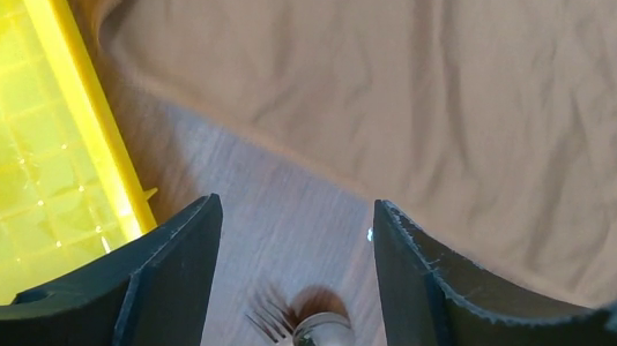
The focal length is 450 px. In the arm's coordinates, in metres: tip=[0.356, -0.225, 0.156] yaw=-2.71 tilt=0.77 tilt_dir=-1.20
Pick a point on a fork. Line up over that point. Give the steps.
Fork: at (275, 326)
Spot straight below the gripper: (290, 157)
Gap right in the picture ≈ -0.010 m
Gap up in the picture ≈ -0.113 m
Picture right, in the arm's axes = (cos(yaw), sin(yaw)) = (cos(-2.71), sin(-2.71)) = (-0.908, -0.418)
Picture up, in the arm's axes = (-sin(yaw), cos(yaw)) = (0.418, -0.908)
Move = gap right * picture right + gap up * picture up = -0.010 * (-0.908, -0.418) + (-0.113) * (0.418, -0.908) = (-0.038, 0.107) m
Goal = tip + move = (0.356, -0.225) + (-0.038, 0.107) = (0.318, -0.118) m
Length of the move = sqrt((-0.038)^2 + 0.107^2) = 0.114 m
Lined up before moving (within 0.02 m)? 0.114 >= 0.02, so no
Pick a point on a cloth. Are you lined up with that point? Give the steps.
Cloth: at (447, 29)
Spot straight below the gripper: (290, 157)
Gap right in the picture ≈ 0.101 m
Gap up in the picture ≈ 0.083 m
Picture right, in the arm's axes = (cos(yaw), sin(yaw)) = (cos(-2.71), sin(-2.71)) = (-0.908, -0.418)
Picture up, in the arm's axes = (-sin(yaw), cos(yaw)) = (0.418, -0.908)
Move = gap right * picture right + gap up * picture up = 0.101 * (-0.908, -0.418) + 0.083 * (0.418, -0.908) = (-0.057, -0.118) m
Goal = tip + move = (0.356, -0.225) + (-0.057, -0.118) = (0.299, -0.343) m
Length of the move = sqrt((-0.057)^2 + (-0.118)^2) = 0.131 m
Lined up (within 0.02 m)? 0.131 >= 0.02, so no
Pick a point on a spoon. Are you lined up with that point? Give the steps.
Spoon: at (325, 337)
Spot straight below the gripper: (290, 157)
Gap right in the picture ≈ 0.020 m
Gap up in the picture ≈ -0.109 m
Picture right, in the arm's axes = (cos(yaw), sin(yaw)) = (cos(-2.71), sin(-2.71)) = (-0.908, -0.418)
Picture up, in the arm's axes = (-sin(yaw), cos(yaw)) = (0.418, -0.908)
Move = gap right * picture right + gap up * picture up = 0.020 * (-0.908, -0.418) + (-0.109) * (0.418, -0.908) = (-0.064, 0.091) m
Goal = tip + move = (0.356, -0.225) + (-0.064, 0.091) = (0.292, -0.134) m
Length of the move = sqrt((-0.064)^2 + 0.091^2) = 0.111 m
Lined up (within 0.02 m)? 0.111 >= 0.02, so no
